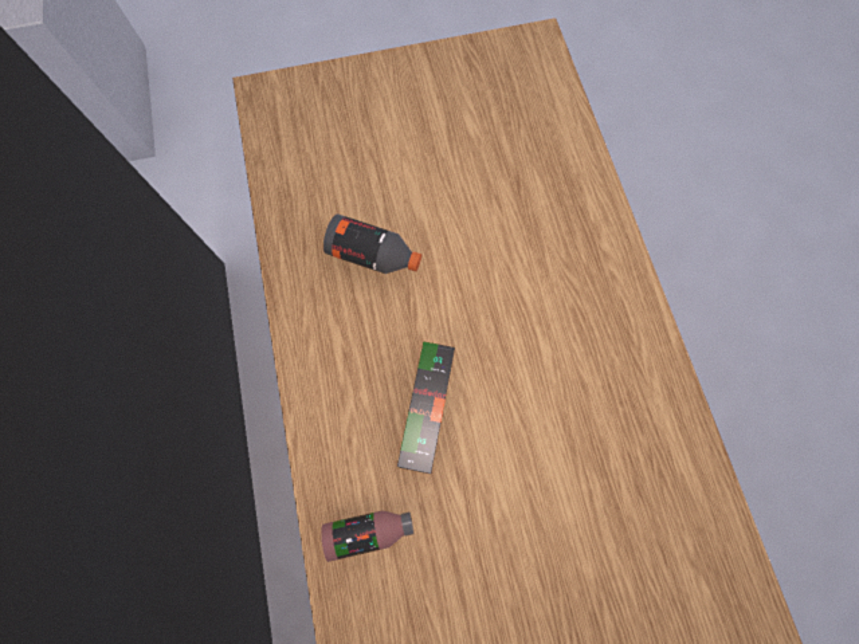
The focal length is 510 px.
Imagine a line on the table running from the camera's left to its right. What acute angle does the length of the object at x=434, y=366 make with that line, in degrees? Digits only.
79

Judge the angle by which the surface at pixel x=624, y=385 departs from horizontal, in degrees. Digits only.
0

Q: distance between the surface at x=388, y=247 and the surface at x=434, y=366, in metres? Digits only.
0.196

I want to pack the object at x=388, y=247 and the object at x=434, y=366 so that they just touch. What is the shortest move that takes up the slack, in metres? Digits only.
0.116

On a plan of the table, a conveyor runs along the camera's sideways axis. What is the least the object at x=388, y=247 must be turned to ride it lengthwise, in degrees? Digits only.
20

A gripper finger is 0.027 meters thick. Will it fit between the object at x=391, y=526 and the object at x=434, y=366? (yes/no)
Yes.

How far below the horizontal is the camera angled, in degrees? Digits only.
73

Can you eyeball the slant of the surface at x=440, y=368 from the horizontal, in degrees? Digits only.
0

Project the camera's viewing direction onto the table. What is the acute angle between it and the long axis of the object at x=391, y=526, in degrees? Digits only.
78

